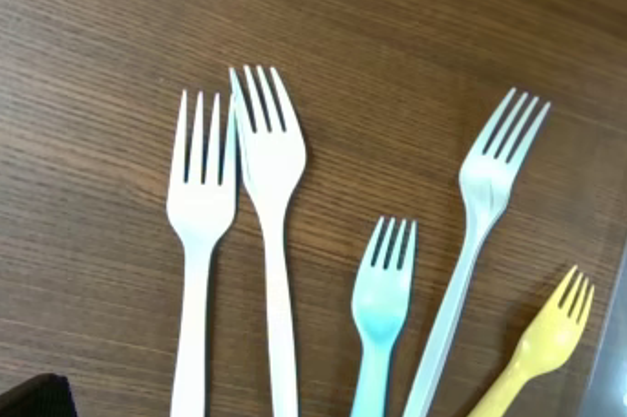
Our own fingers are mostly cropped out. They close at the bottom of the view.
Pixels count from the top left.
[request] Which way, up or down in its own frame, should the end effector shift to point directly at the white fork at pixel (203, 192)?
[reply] down
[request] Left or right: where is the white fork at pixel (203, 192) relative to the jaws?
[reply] left
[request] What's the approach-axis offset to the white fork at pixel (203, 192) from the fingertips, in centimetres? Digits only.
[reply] 14.7
